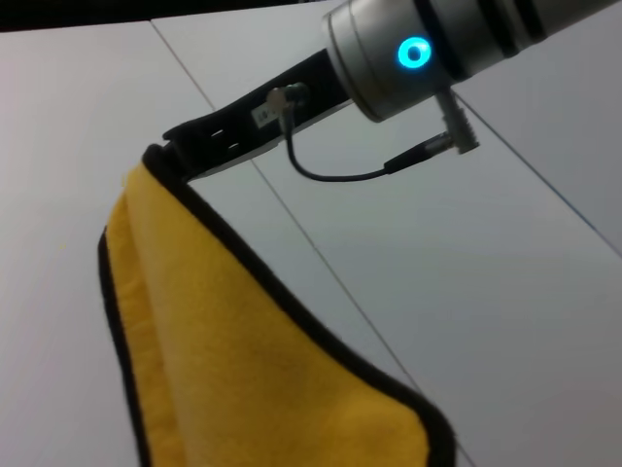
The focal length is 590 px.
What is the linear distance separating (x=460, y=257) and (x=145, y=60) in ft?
1.41

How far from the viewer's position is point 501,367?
578 mm

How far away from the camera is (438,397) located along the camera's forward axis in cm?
54.5

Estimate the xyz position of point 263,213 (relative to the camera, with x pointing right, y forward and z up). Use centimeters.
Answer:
(-4.3, 61.9, 2.4)

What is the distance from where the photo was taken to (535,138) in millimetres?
738

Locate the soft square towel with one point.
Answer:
[262,359]

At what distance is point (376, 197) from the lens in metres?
0.67

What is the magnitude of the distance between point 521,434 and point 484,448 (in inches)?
1.64

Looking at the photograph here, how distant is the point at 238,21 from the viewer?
797 mm

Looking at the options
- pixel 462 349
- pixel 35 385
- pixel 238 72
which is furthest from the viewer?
pixel 238 72

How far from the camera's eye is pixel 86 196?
57.2 centimetres

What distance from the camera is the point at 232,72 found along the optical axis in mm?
733

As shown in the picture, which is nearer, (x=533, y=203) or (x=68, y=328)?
(x=68, y=328)

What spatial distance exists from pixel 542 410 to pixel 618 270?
215 mm

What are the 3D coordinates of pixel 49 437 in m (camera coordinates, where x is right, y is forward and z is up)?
(-0.190, 0.445, -0.150)

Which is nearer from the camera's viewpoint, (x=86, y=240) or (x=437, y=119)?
(x=86, y=240)

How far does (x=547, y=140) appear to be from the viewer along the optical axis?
727 mm

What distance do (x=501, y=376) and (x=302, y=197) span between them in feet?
0.89
